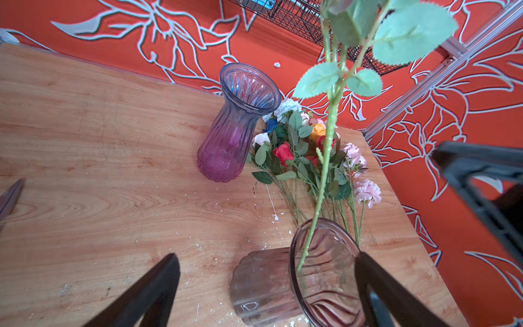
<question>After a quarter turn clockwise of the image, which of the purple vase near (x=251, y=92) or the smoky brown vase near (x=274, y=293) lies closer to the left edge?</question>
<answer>the smoky brown vase</answer>
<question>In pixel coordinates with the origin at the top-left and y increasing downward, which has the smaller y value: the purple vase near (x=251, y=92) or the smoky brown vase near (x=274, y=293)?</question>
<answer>the purple vase</answer>
